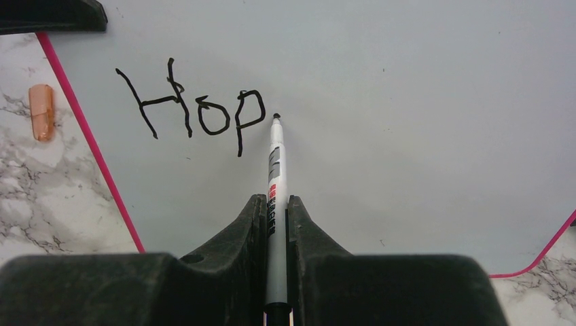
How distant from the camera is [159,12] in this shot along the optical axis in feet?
0.539

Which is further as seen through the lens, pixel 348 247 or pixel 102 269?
pixel 348 247

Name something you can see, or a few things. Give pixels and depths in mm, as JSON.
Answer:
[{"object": "white marker", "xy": [275, 176], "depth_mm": 155}]

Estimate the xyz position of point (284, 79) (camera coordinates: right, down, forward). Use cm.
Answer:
(-0.4, -5.5, 19.0)

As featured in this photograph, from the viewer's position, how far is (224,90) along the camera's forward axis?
0.634 feet

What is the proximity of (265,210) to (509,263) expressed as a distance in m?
0.332

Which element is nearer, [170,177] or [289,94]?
[289,94]

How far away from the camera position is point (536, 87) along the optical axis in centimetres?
19.9

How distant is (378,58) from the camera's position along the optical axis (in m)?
0.184

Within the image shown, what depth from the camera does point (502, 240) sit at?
0.297 m

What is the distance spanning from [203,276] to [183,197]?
0.217m

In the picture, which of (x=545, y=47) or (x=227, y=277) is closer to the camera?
(x=227, y=277)

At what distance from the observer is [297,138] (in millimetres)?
217

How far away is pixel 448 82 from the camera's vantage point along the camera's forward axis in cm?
19.5

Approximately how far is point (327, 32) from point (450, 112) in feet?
0.348

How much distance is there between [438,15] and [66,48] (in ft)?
0.724

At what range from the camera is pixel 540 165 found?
24.0cm

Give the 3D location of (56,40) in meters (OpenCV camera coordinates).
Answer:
(-0.136, -0.073, 0.170)
